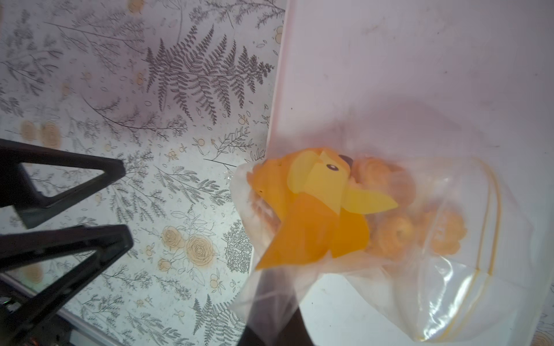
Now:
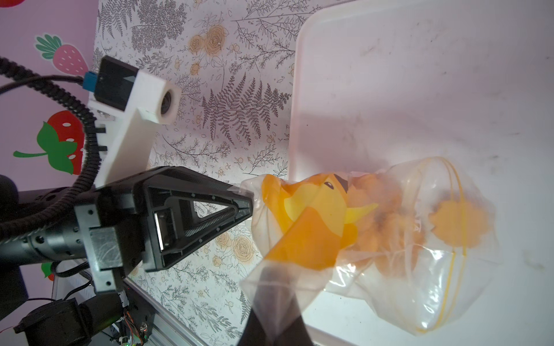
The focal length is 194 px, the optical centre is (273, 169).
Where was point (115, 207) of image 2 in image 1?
moved
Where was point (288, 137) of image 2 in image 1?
[267, 120]
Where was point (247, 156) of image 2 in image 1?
[211, 138]
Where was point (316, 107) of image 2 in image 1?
[303, 87]
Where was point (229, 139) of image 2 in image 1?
[186, 113]
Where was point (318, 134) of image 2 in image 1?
[303, 121]
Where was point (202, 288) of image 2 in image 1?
[143, 297]
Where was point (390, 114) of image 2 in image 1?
[385, 108]
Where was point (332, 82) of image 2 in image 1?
[325, 60]
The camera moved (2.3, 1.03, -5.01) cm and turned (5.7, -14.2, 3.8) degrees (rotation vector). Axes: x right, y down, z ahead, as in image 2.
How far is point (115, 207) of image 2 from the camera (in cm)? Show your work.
Same point in image 1: it moved, so can't triangulate
Depth by eye ≈ 13.3 cm
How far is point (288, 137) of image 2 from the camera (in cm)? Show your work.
Same point in image 1: (267, 120)
Lens distortion: small
Corrected for the turn = (267, 120) rotated by (-5.7, 14.2, -3.8) degrees = (313, 138)
Shift in x = 313 - 288 = 25 px
Pixels from centre = 313 - 273 = 40 px
Depth = (focal length · move right - pixels from centre · move ahead) / shift = (194 · 2.3 - 40 · (-5.01)) / 25 = (446.2 - (-200.4)) / 25 = 646.6 / 25 = 25.9 cm
